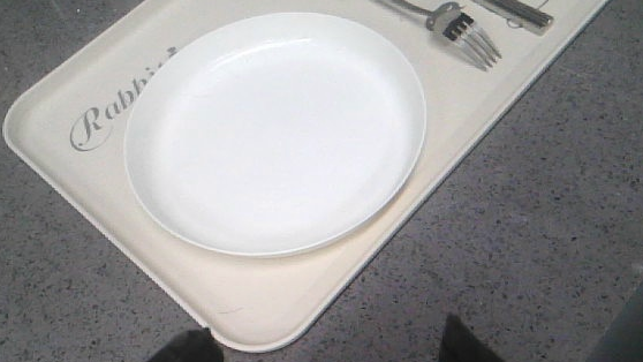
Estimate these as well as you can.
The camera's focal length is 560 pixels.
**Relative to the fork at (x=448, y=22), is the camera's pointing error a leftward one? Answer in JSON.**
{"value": "yes"}

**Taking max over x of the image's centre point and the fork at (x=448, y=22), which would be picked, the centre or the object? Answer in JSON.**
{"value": "the object"}

